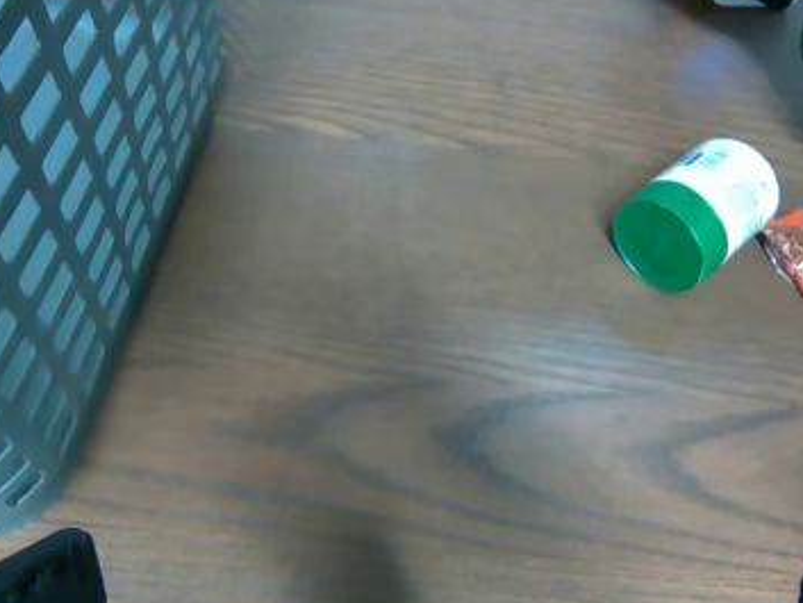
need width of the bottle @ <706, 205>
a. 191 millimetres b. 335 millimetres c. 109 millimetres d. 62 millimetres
d
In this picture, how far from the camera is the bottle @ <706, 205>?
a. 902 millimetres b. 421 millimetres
b
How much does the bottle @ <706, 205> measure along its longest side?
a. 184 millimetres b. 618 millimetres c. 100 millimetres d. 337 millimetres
c
